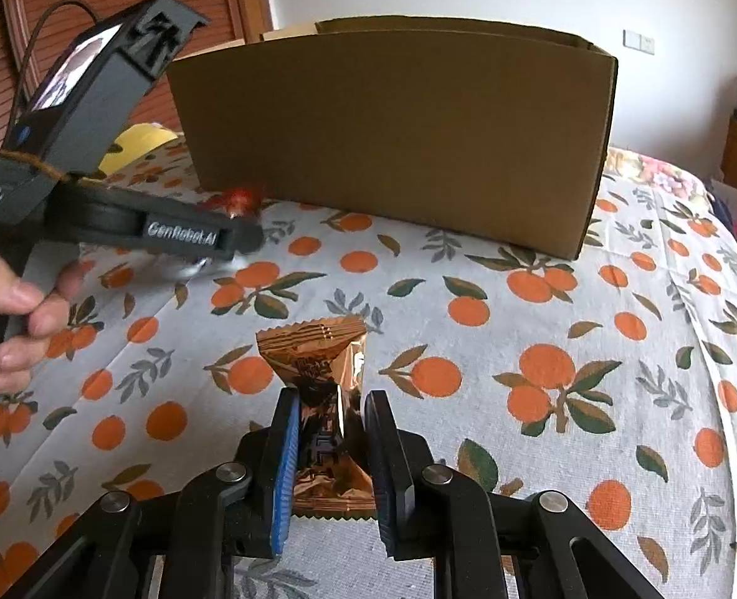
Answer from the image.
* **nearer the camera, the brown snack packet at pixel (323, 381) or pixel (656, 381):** brown snack packet at pixel (323, 381)
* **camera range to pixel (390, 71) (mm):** 178
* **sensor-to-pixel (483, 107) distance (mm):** 173
